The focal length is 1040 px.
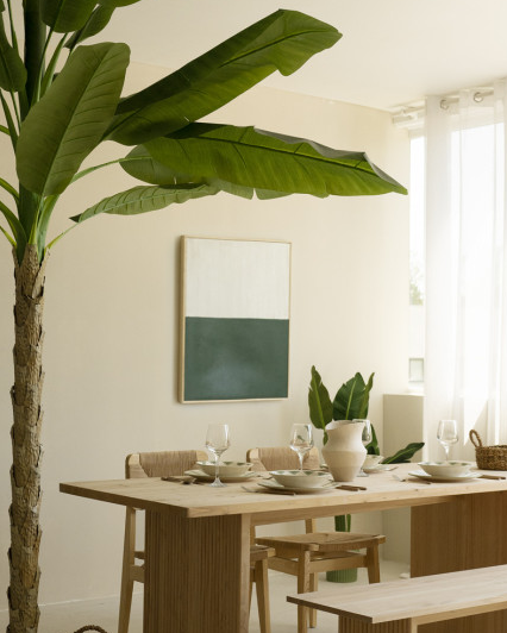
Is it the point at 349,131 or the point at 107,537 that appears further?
the point at 349,131

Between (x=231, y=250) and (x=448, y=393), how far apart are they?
1.46 meters

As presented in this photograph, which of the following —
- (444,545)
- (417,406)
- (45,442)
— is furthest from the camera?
(417,406)

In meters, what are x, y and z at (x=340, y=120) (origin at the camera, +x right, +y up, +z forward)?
(0.52, 1.15, 6.20)

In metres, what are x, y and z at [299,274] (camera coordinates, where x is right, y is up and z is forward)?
(0.26, 0.24, 6.02)

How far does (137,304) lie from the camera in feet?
17.8

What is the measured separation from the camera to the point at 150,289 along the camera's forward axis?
5460mm

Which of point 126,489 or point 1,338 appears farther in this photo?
point 1,338

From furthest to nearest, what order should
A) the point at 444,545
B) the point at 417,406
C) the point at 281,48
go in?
the point at 417,406 > the point at 444,545 > the point at 281,48

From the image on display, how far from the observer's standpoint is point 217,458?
3646 mm

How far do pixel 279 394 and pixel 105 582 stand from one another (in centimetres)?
142

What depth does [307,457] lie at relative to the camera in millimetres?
4435

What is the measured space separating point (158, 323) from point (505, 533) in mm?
2228

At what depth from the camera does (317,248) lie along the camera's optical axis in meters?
6.10

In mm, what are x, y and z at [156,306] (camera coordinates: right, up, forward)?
(-502, 50, 5475)

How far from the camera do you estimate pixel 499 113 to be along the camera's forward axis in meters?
5.64

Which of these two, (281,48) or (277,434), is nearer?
(281,48)

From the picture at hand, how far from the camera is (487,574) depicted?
3.58 meters

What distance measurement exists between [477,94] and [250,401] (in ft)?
6.89

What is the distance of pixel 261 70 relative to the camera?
9.94 feet

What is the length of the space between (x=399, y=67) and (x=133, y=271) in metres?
1.73

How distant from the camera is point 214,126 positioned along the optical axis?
10.2ft

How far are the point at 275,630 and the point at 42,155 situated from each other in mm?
2696
